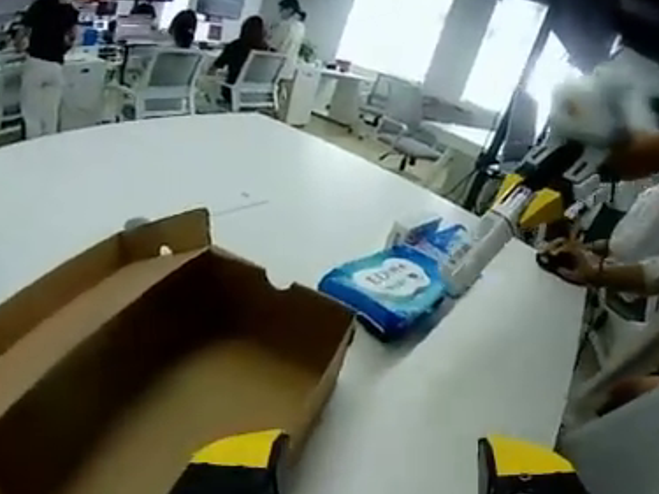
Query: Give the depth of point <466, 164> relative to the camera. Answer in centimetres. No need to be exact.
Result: 228 cm
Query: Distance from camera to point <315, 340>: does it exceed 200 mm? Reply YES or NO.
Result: YES
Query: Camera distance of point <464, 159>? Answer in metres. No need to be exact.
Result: 2.27 m
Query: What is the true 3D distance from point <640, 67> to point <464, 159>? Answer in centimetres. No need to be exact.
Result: 285 cm
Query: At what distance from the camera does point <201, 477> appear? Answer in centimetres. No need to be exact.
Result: 7 cm
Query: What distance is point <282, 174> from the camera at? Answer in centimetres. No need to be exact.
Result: 78 cm
